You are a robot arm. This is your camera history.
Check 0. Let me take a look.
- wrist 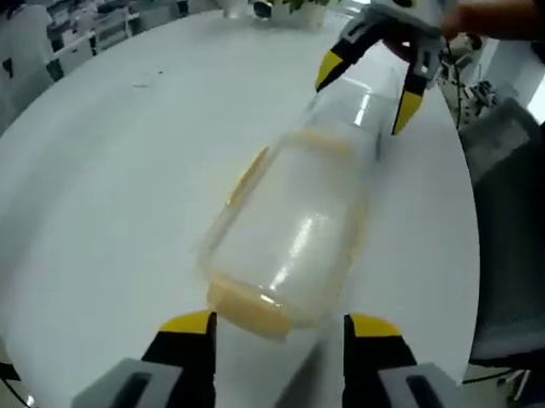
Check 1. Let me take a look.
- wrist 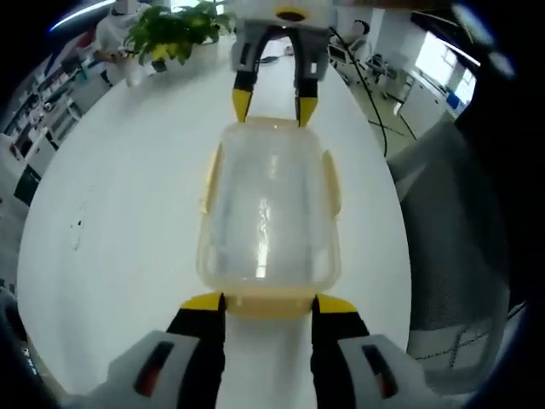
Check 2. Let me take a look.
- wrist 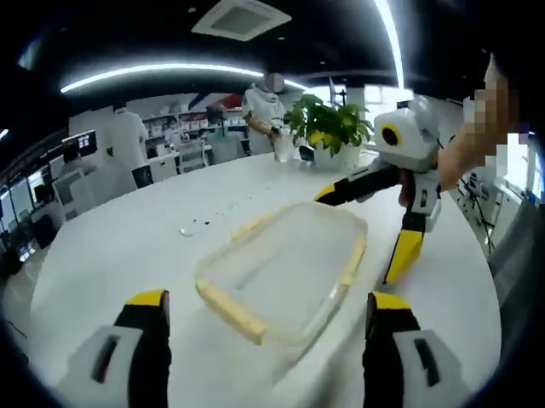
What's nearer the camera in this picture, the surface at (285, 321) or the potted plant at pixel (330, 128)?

I'd say the surface at (285, 321).

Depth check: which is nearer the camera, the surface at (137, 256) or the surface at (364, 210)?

Pretty sure it's the surface at (137, 256).

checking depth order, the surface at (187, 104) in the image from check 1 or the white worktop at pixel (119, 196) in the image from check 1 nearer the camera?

That would be the white worktop at pixel (119, 196) in the image from check 1.

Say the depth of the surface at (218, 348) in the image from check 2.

Maybe 128 millimetres.

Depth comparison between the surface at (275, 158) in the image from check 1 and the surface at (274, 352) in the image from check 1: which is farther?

That's the surface at (275, 158) in the image from check 1.

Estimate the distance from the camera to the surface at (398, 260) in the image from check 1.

About 212 millimetres.

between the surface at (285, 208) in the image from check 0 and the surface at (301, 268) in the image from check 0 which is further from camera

The surface at (285, 208) in the image from check 0 is the more distant one.

